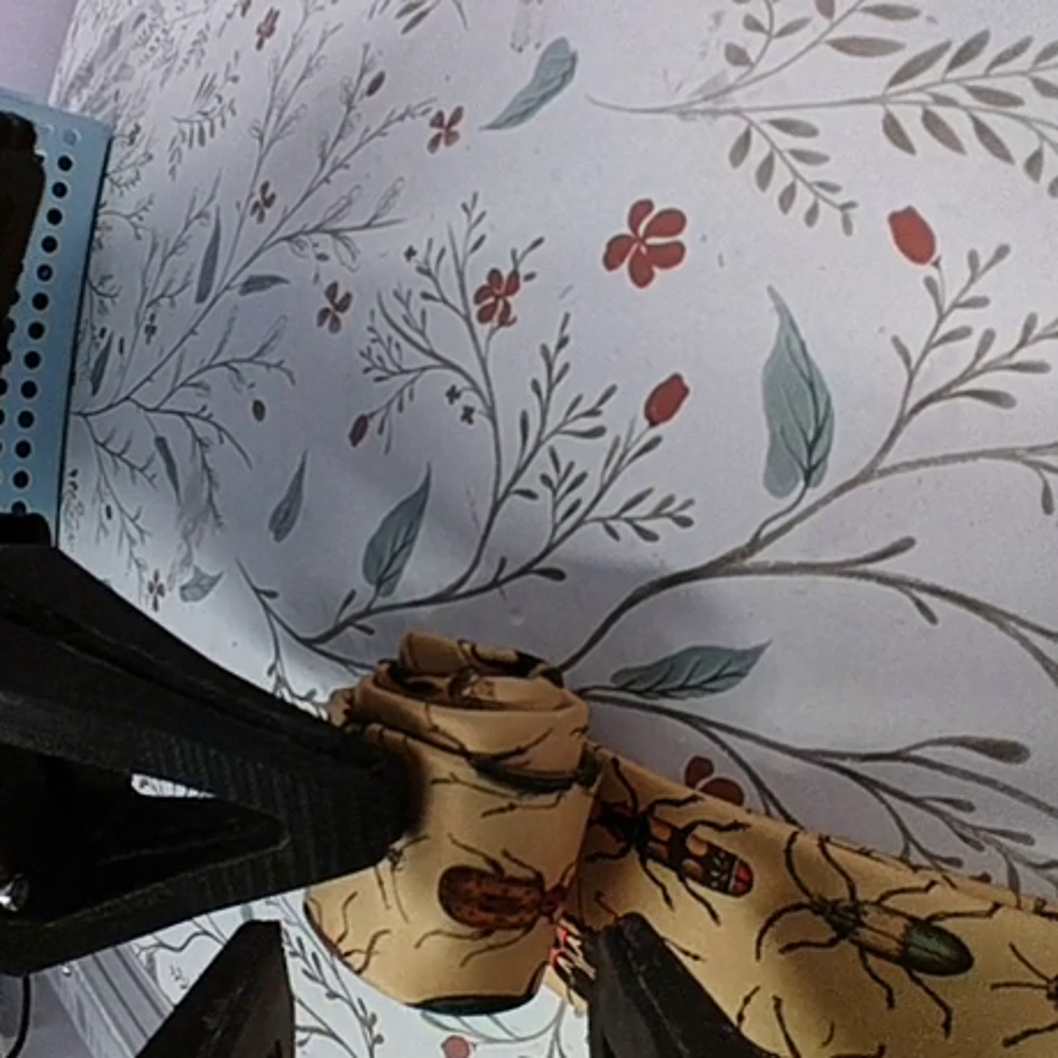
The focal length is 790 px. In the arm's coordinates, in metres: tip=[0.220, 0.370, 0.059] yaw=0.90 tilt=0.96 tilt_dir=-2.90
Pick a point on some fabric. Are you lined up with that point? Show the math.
Fabric: pixel (902, 982)
Spot straight below the gripper: (555, 907)
Error right in the picture ≈ 0.050 m
Error up in the picture ≈ -0.008 m
Picture right, in the arm's axes = (cos(yaw), sin(yaw)) = (cos(0.90), sin(0.90)) = (0.622, 0.783)
Picture up, in the arm's axes = (-sin(yaw), cos(yaw)) = (-0.783, 0.622)
Move = error right × picture right + error up × picture up = 0.050 × (0.622, 0.783) + (-0.008) × (-0.783, 0.622) = (0.037, 0.034) m
Goal = tip + move = (0.220, 0.370) + (0.037, 0.034) = (0.257, 0.404) m
Length of the move = √(0.037² + 0.034²) = 0.050 m
Lined up (within 0.02 m)? 0.050 ≥ 0.02, so no
